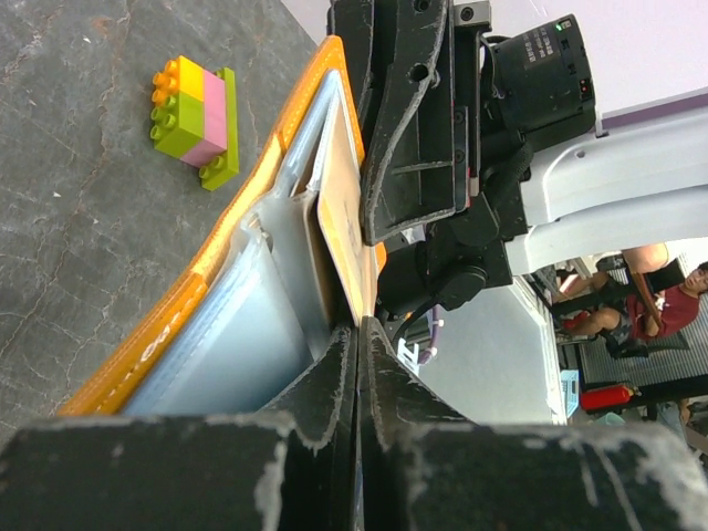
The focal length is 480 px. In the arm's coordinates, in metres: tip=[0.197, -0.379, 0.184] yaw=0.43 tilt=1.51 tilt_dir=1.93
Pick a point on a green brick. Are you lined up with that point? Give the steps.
Green brick: pixel (176, 133)
Going straight down, the gripper lands at: (104, 430)
Error right in the picture: about -0.021 m, after correcting for the viewing angle (in raw pixels, the point is right of the landing spot)
Error up in the picture: about 0.185 m
Picture right, in the arm's axes = (cos(yaw), sin(yaw)) = (cos(0.43), sin(0.43)) = (0.909, 0.417)
Picture up, in the arm's axes = (-sin(yaw), cos(yaw)) = (-0.417, 0.909)
Move = error right * picture right + error up * picture up = -0.021 * (0.909, 0.417) + 0.185 * (-0.417, 0.909) = (-0.096, 0.159) m
Target = tip + move = (0.197, -0.379) + (-0.096, 0.159) = (0.101, -0.220) m
Length of the move = sqrt((-0.096)^2 + 0.159^2) = 0.186 m
Lined up (within 0.02 m)? 0.186 >= 0.02, so no
